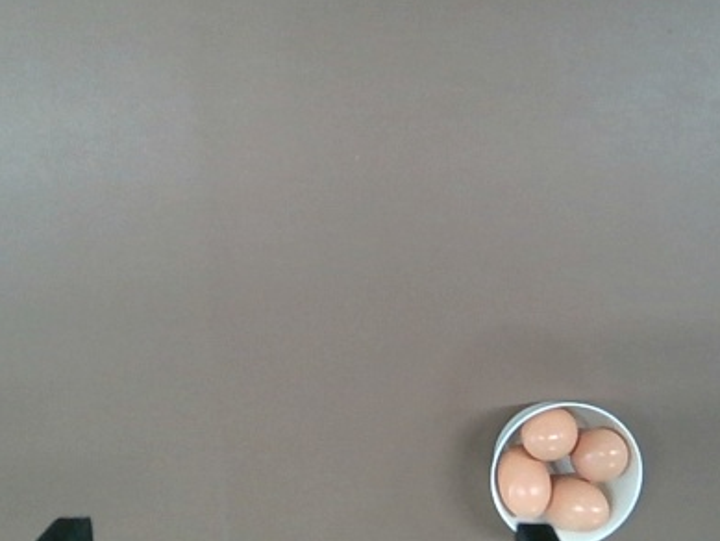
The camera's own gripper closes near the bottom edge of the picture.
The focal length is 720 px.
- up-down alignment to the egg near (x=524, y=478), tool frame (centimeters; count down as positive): 14
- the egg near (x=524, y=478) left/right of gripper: right
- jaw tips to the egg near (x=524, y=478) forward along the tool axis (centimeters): 38
